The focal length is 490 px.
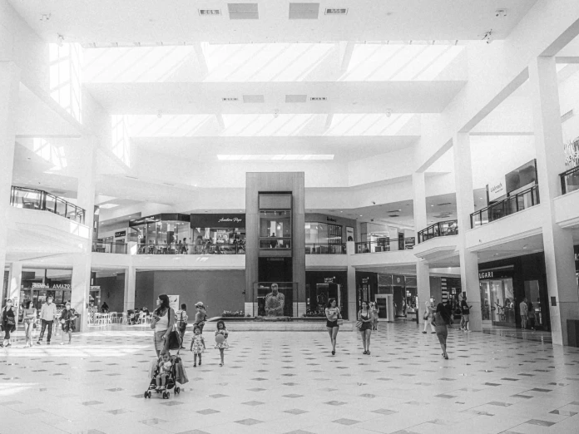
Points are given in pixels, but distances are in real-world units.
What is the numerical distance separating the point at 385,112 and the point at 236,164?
42.3 ft

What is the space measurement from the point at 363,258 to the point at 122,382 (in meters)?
26.8

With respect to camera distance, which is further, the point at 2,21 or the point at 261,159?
the point at 261,159

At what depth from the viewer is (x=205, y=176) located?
34738mm

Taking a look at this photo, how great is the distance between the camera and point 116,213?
42.8 meters

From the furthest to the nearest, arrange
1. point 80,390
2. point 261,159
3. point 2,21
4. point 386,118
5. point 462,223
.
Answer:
point 261,159 → point 386,118 → point 462,223 → point 2,21 → point 80,390

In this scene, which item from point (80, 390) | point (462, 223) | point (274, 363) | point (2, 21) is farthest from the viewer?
point (462, 223)

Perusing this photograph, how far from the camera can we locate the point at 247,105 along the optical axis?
24.4 m

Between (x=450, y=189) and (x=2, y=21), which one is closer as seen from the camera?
(x=2, y=21)

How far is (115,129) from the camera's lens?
26.4 metres

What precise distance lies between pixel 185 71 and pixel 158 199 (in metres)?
16.6

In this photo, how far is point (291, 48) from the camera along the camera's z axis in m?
21.6

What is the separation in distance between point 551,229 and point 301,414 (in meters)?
12.2

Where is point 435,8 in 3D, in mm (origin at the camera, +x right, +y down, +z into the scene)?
(4901, -7003, 16688)

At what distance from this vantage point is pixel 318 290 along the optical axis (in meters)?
36.9

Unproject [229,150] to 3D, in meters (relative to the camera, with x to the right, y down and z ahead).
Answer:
(-3.93, -4.36, 32.01)

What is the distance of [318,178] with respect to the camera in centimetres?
3481

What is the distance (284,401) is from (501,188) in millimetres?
19190

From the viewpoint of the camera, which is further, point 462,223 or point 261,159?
point 261,159

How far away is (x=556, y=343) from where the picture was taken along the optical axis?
14.8m

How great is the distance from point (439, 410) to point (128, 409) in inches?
152

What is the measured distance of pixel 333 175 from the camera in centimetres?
3480

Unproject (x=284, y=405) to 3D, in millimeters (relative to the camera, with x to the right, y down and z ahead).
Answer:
(-72, 2474, 6473)
